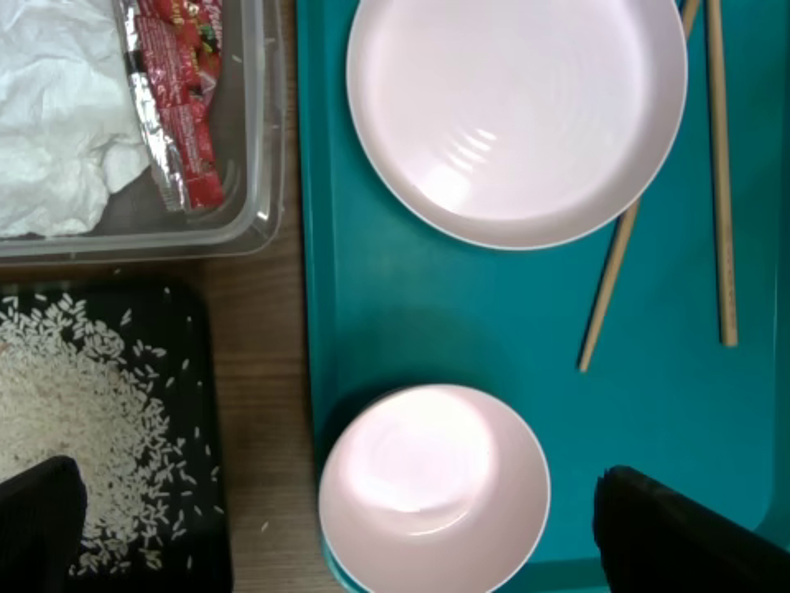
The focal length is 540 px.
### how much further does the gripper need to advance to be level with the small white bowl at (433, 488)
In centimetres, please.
Roughly 16.4 centimetres.

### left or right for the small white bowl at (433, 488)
Right.

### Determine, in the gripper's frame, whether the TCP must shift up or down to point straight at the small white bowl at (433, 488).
Down.

